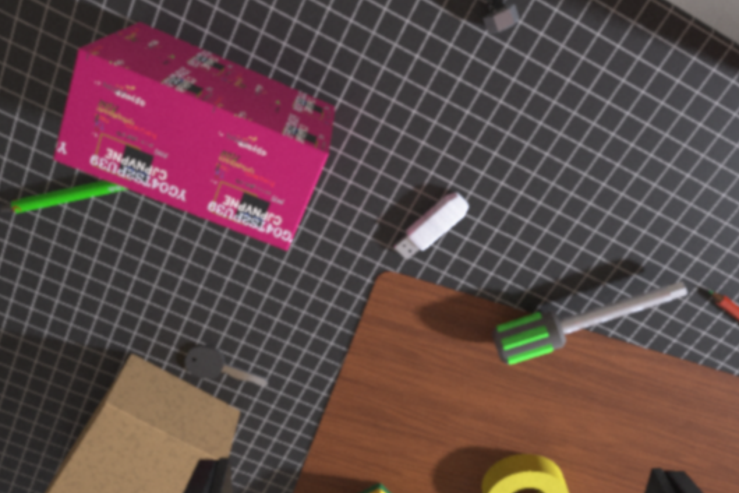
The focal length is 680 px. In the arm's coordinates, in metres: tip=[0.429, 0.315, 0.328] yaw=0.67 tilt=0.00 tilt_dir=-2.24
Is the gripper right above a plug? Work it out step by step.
Plug: at (432, 225)
Going straight down, the gripper lands at: (385, 93)
Offset right in the image ≈ 0.033 m
Offset up in the image ≈ -0.079 m
Image right, in the arm's axes = (cos(yaw), sin(yaw)) = (cos(0.67), sin(0.67)) = (0.784, 0.621)
Image up, in the arm's axes = (-sin(yaw), cos(yaw)) = (-0.621, 0.784)
Move = offset right * image right + offset up * image up = 0.033 * (0.784, 0.621) + (-0.079) * (-0.621, 0.784) = (0.075, -0.041) m
New position = tip + move = (0.429, 0.315) + (0.075, -0.041) = (0.504, 0.274) m
Length of the move = sqrt(0.075^2 + (-0.041)^2) = 0.085 m
Lined up (within 0.02 m)? 0.085 >= 0.02, so no
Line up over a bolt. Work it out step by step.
Bolt: at (495, 0)
Going straight down, the gripper lands at: (385, 93)
Offset right in the image ≈ 0.057 m
Offset up in the image ≈ 0.052 m
Image right, in the arm's axes = (cos(yaw), sin(yaw)) = (cos(0.67), sin(0.67)) = (0.784, 0.621)
Image up, in the arm's axes = (-sin(yaw), cos(yaw)) = (-0.621, 0.784)
Move = offset right * image right + offset up * image up = 0.057 * (0.784, 0.621) + 0.052 * (-0.621, 0.784) = (0.012, 0.076) m
New position = tip + move = (0.429, 0.315) + (0.012, 0.076) = (0.441, 0.391) m
Length of the move = sqrt(0.012^2 + 0.076^2) = 0.077 m
Already lined up (within 0.02 m)? 0.077 >= 0.02, so no
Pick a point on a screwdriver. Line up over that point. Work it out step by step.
Screwdriver: at (551, 330)
Going straight down, the gripper lands at: (385, 93)
Offset right in the image ≈ 0.113 m
Offset up in the image ≈ -0.144 m
Image right, in the arm's axes = (cos(yaw), sin(yaw)) = (cos(0.67), sin(0.67)) = (0.784, 0.621)
Image up, in the arm's axes = (-sin(yaw), cos(yaw)) = (-0.621, 0.784)
Move = offset right * image right + offset up * image up = 0.113 * (0.784, 0.621) + (-0.144) * (-0.621, 0.784) = (0.178, -0.043) m
New position = tip + move = (0.429, 0.315) + (0.178, -0.043) = (0.607, 0.272) m
Length of the move = sqrt(0.178^2 + (-0.043)^2) = 0.183 m
Already lined up (within 0.02 m)? 0.183 >= 0.02, so no
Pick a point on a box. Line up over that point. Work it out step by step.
Box: at (195, 131)
Going straight down, the gripper lands at: (385, 93)
Offset right in the image ≈ -0.091 m
Offset up in the image ≈ 0.001 m
Image right, in the arm's axes = (cos(yaw), sin(yaw)) = (cos(0.67), sin(0.67)) = (0.784, 0.621)
Image up, in the arm's axes = (-sin(yaw), cos(yaw)) = (-0.621, 0.784)
Move = offset right * image right + offset up * image up = -0.091 * (0.784, 0.621) + 0.001 * (-0.621, 0.784) = (-0.072, -0.056) m
New position = tip + move = (0.429, 0.315) + (-0.072, -0.056) = (0.357, 0.259) m
Length of the move = sqrt((-0.072)^2 + (-0.056)^2) = 0.091 m
Already lined up (within 0.02 m)? 0.091 >= 0.02, so no
